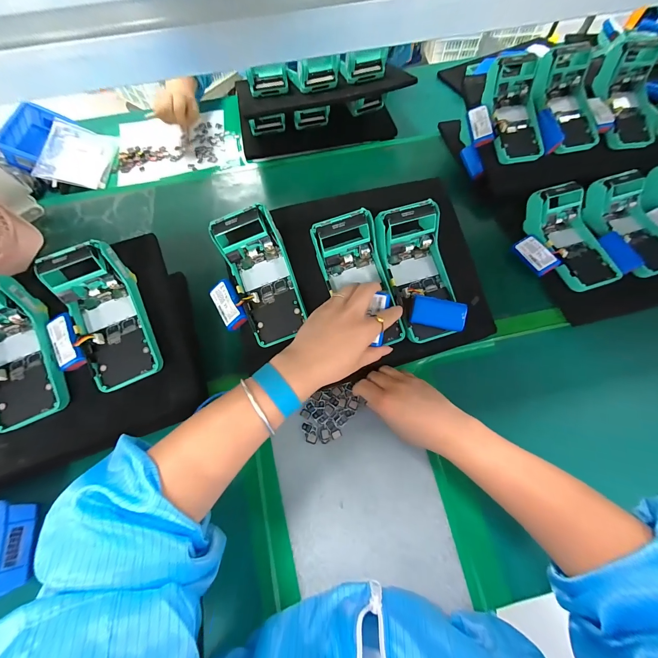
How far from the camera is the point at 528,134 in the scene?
530mm

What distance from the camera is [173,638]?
170mm

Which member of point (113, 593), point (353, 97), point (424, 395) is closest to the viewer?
point (113, 593)

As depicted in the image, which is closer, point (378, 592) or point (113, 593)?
point (113, 593)

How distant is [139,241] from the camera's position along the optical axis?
1.334ft

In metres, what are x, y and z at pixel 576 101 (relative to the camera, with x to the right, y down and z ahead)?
(0.456, -0.417, 0.537)

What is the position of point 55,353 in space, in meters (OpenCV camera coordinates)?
(-0.329, 0.029, 0.351)

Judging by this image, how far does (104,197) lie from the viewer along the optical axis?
59.3 centimetres

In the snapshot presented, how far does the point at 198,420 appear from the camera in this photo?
0.259 m

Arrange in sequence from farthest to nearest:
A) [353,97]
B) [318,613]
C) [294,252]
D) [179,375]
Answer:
[353,97] > [294,252] > [179,375] > [318,613]

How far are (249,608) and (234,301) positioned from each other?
0.349 m

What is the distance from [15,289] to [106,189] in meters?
0.371

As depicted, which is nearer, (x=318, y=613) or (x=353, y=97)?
(x=318, y=613)

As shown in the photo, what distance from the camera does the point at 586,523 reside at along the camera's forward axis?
239mm

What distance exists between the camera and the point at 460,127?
605 mm

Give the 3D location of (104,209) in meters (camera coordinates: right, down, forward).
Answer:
(-0.444, -0.237, 0.578)

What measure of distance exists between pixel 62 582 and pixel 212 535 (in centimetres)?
10.7

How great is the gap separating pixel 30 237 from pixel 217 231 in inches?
17.08

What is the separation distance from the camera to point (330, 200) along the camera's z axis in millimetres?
446

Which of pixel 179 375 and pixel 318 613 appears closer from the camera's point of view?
pixel 318 613

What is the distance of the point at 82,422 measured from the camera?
350 mm

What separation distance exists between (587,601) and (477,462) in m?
0.111

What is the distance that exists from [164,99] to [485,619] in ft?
3.000
